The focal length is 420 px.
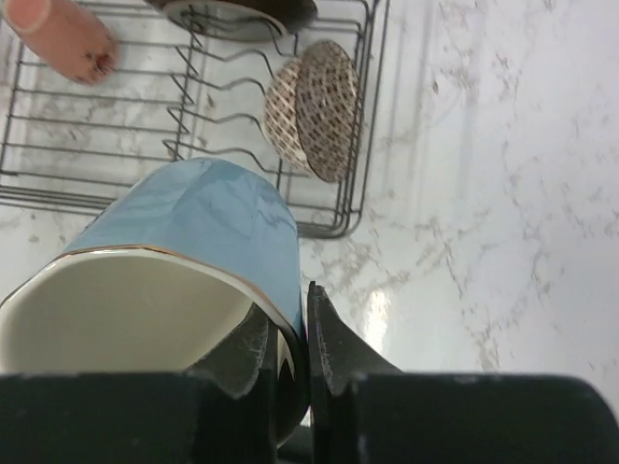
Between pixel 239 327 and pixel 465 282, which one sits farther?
pixel 465 282

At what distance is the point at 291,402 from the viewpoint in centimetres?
11.4

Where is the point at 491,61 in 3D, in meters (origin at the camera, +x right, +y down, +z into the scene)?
(0.186, -0.174, 0.432)

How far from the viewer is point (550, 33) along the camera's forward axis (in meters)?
0.43

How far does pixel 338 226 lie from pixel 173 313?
28.2 cm

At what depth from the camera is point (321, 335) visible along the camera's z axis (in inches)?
3.80

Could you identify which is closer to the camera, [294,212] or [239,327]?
[239,327]

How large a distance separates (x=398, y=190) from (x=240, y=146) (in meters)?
0.17

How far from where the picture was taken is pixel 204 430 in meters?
0.04

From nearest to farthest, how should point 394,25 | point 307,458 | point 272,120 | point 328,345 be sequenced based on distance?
point 328,345 < point 272,120 < point 307,458 < point 394,25

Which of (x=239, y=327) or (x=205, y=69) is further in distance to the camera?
(x=205, y=69)

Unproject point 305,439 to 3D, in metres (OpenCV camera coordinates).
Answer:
(-0.004, 0.208, 0.418)

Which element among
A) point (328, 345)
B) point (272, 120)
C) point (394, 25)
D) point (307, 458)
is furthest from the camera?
point (394, 25)

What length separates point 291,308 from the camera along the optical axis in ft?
0.38

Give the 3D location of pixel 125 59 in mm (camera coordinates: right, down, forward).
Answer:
(-204, -191, 461)

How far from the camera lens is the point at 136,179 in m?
0.45

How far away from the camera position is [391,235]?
1.393ft

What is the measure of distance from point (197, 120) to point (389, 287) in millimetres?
267

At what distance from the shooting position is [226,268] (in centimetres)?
10.5

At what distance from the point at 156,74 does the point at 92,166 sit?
123mm

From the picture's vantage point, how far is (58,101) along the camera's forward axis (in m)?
0.46

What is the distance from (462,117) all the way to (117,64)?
0.38 metres

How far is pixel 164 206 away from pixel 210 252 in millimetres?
25
